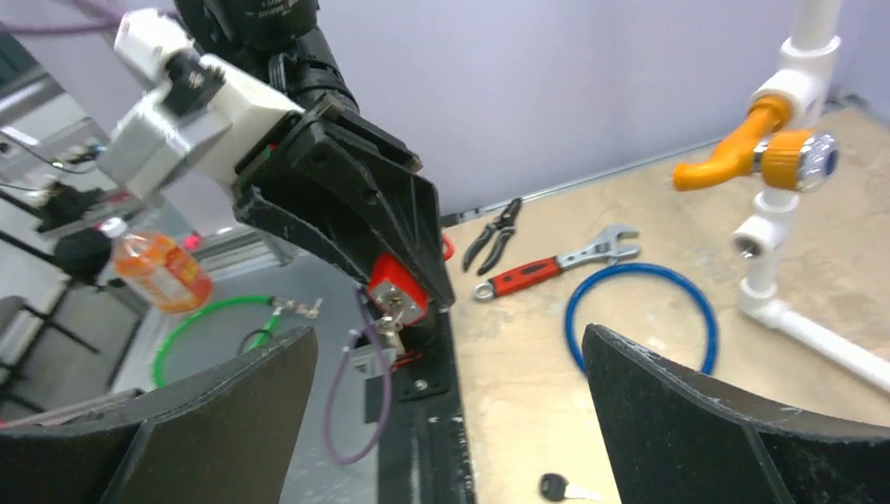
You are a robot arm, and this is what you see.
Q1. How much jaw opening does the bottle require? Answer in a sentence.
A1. It's about 104 mm across.

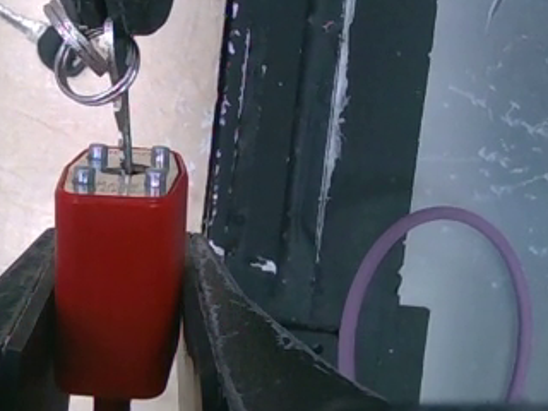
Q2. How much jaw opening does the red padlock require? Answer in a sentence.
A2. It's about 18 mm across.

